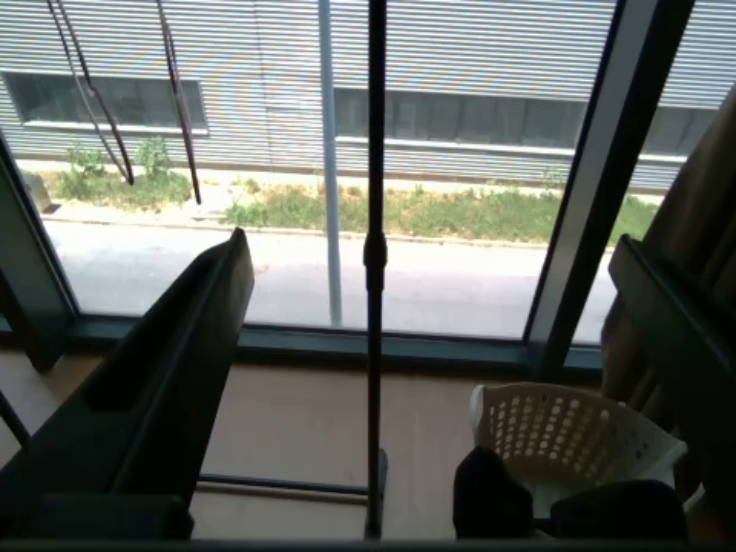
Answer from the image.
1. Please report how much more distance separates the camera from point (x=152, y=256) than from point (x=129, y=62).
324 millimeters
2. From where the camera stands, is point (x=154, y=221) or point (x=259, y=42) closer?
Point (x=259, y=42)
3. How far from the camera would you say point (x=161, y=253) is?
1165 millimeters
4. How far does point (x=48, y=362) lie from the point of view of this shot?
1162 millimeters
